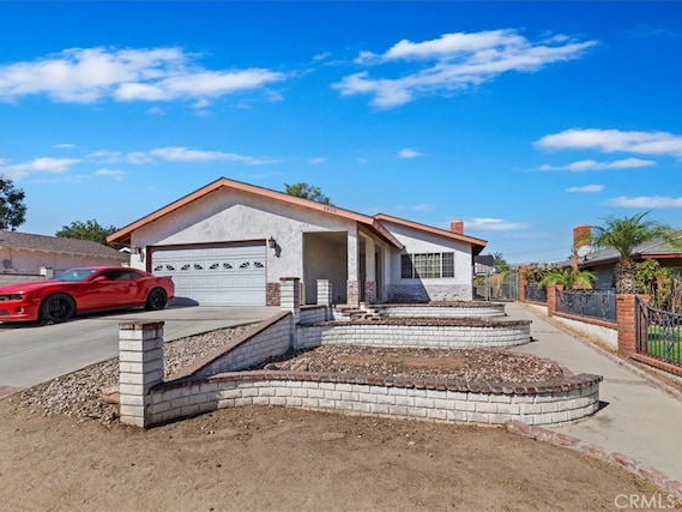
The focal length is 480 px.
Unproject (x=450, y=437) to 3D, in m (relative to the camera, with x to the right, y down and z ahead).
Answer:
(1.14, 1.89, 5.08)

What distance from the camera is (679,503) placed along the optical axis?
3.84m

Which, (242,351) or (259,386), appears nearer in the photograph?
(259,386)

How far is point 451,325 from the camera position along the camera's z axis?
11605mm

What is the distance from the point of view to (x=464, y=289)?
2082 centimetres

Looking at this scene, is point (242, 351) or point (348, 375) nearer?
point (348, 375)

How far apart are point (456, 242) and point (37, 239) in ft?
65.9

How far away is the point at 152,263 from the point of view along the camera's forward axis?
56.6 feet

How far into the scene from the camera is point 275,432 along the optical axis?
5.11m

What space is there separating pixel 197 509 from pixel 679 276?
17844 millimetres

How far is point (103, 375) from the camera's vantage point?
650 centimetres

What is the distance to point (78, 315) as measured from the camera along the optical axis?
11809 millimetres

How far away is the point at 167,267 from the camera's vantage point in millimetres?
17075

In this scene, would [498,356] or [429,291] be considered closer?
[498,356]

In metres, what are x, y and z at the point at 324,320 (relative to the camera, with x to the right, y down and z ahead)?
(-0.45, 1.72, 12.86)

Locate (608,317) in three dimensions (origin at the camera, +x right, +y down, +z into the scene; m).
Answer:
(6.56, 1.50, 12.04)

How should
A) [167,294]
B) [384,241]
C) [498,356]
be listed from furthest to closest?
1. [384,241]
2. [167,294]
3. [498,356]

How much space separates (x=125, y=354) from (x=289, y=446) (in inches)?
79.2

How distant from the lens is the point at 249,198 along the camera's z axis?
16150 mm

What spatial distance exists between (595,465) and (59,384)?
6170 mm

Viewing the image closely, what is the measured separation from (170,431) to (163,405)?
1.07 ft

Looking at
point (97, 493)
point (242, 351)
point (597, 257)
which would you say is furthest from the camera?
point (597, 257)

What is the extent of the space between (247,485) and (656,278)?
53.9 ft
